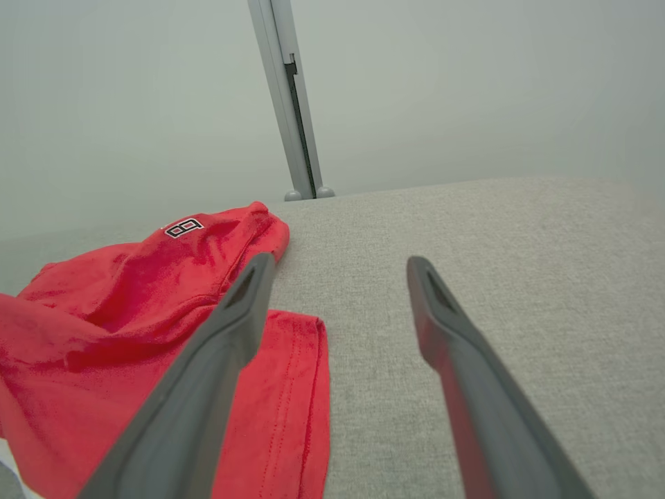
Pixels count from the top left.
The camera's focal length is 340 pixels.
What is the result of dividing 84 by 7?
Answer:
It is 12.
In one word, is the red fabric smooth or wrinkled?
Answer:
Wrinkled
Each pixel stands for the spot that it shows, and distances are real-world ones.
What's the straight distance from the point at (21,87) over to the point at (203,389)? Tell me briefly.
Answer:
Around 0.880 m.
If you stretched a string from the point at (445,170) straight to the garment located at (109,319), how long would it be? Tell me briefly.
Answer:
approx 0.611 m
What's the depth to the garment located at (109,319)? Tell me briefly.
Answer:
Approximately 0.243 m.
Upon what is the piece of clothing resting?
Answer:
The piece of clothing is resting on a grey, fabric-like surface.
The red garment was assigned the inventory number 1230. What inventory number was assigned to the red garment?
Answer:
The red garment was assigned the inventory number 1230.
Of the point at (445,170) and the point at (545,331), which is a longer way from the camera? Answer in a sentence.
Answer:
I think the point at (445,170).
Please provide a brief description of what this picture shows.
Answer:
Two grey gripper fingers are extended over a grey surface on which a crumpled red garment lies, with a metal post and a pale wall behind.
